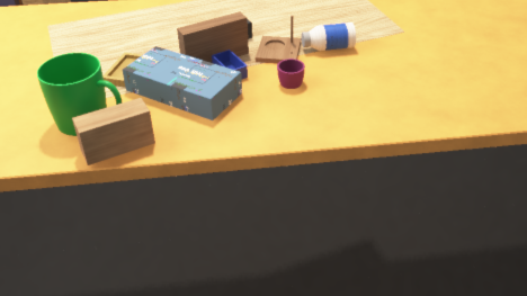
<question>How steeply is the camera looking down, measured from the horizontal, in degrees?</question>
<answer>40°</answer>
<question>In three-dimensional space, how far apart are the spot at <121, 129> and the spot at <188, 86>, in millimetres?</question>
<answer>147 mm</answer>
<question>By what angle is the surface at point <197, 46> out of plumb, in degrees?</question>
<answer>0°</answer>
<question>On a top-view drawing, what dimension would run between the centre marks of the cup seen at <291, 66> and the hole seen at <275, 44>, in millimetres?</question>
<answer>125 mm</answer>
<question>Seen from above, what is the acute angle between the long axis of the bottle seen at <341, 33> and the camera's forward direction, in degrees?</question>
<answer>82°</answer>
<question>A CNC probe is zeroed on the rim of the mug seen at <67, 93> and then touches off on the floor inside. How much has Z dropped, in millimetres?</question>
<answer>96 mm</answer>
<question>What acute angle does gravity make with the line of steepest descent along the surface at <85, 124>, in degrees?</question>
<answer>89°</answer>
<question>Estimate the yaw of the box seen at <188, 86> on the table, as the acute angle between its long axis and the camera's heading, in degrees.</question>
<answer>58°</answer>
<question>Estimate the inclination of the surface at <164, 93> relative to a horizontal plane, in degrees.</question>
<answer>90°</answer>
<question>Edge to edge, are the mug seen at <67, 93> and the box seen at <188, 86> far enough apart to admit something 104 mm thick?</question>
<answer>No</answer>
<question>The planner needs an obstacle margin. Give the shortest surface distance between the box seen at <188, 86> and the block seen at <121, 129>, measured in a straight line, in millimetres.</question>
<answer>69 mm</answer>
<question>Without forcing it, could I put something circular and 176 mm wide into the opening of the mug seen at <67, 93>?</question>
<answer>No</answer>
